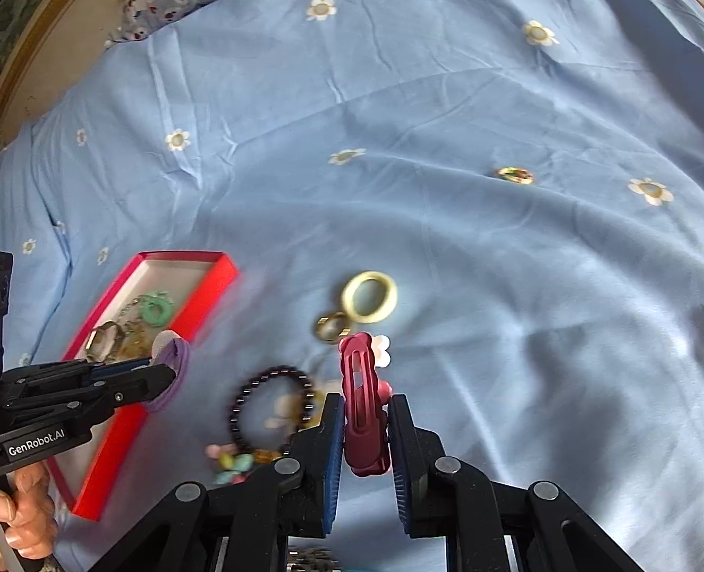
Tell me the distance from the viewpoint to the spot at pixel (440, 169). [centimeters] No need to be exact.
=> Around 28cm
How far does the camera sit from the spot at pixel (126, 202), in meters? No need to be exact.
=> Around 0.54m
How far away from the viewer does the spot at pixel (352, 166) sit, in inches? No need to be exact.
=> Around 14in
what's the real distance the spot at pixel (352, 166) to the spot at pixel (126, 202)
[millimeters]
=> Around 505mm
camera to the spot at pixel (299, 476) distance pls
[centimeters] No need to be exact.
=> Around 7cm
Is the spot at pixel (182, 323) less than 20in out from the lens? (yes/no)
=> Yes
